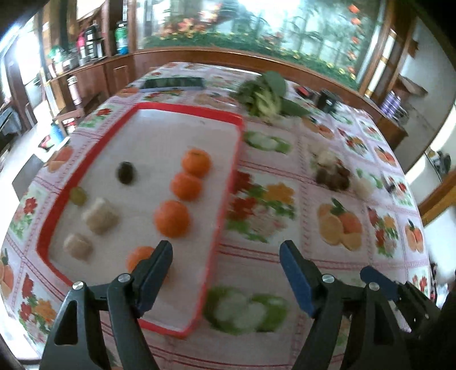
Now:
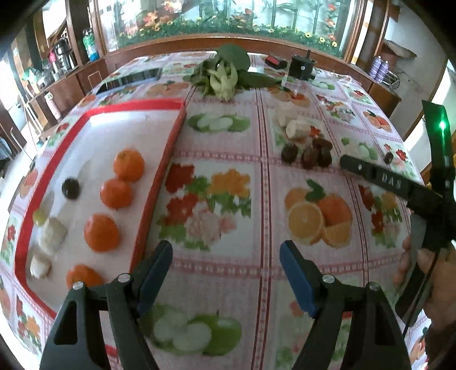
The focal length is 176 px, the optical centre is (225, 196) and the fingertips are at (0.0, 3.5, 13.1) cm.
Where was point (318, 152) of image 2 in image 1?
[340, 178]
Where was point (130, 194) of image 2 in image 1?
[201, 189]
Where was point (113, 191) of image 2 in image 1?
[187, 184]
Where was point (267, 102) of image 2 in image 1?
[301, 130]
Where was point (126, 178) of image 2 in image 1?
[197, 174]
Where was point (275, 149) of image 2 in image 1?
[310, 171]
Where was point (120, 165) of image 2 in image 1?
[192, 162]
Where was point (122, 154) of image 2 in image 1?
[196, 152]
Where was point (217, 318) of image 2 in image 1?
[271, 298]
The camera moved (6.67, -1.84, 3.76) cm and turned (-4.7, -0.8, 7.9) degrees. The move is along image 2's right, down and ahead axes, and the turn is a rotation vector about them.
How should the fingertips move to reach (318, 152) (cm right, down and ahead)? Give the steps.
In image 1: (340, 178)
Lens distortion: too large to triangulate
Depth ≈ 18.9 cm
Right of the camera ≈ 11.4 cm
Down from the camera ≈ -5.4 cm
Offset = (right, down, depth) - fingertips = (11.4, -5.4, 18.9) - (0.0, 3.5, 13.1) = (11.4, -8.9, 5.8) cm
Would closing now pinch that exact spot? no
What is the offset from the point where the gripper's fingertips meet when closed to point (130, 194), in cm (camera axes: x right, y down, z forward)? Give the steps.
In image 1: (201, 189)
Lens distortion: too large to triangulate
Depth ≈ 15.1 cm
Right of the camera ≈ -9.1 cm
Down from the camera ≈ -0.2 cm
Offset = (right, down, depth) - fingertips = (-9.1, -0.2, 15.1) - (0.0, 3.5, 13.1) = (-9.1, -3.7, 2.0) cm
Would closing now pinch that exact spot? no
